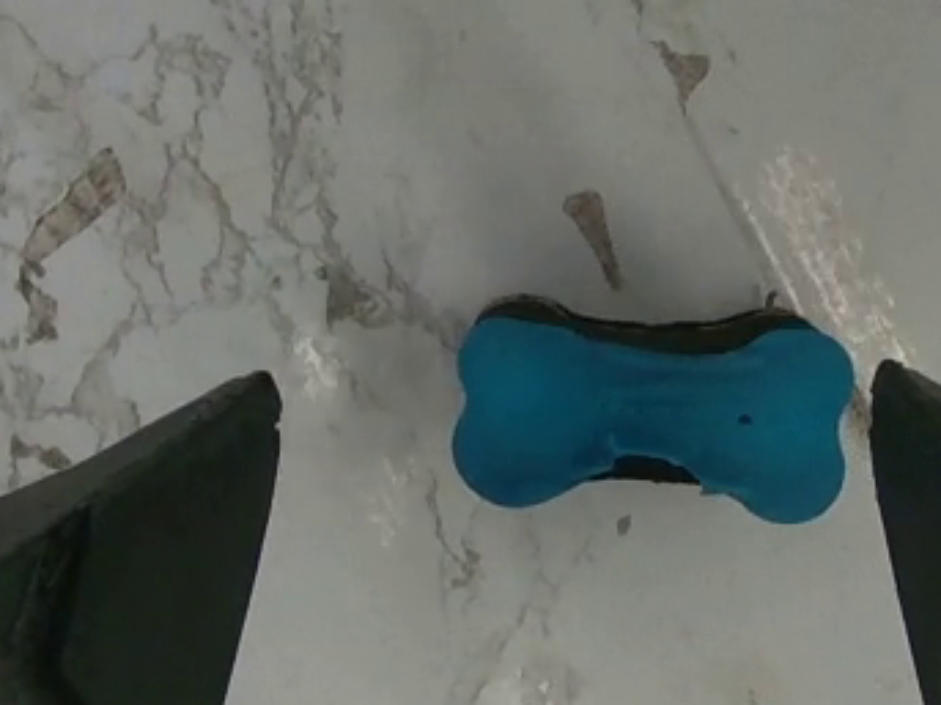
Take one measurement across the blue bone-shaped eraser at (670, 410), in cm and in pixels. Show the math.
Real size ≈ 6.9 cm
Edge pixels: (467, 398), (839, 420)
Size in pixels = sqrt((839 - 467)^2 + (420 - 398)^2) = 373 px
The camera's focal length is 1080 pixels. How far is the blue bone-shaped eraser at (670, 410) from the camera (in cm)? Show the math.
Depth = focal length * real size / size in pixels = 1080 * 6.9 / 373 = 20.0 cm
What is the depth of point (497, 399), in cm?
19.3
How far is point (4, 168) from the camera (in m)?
0.208
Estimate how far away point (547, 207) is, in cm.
21.3
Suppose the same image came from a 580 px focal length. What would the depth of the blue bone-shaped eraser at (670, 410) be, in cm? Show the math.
Depth = focal length * real size / size in pixels = 580 * 6.9 / 373 = 10.7 cm
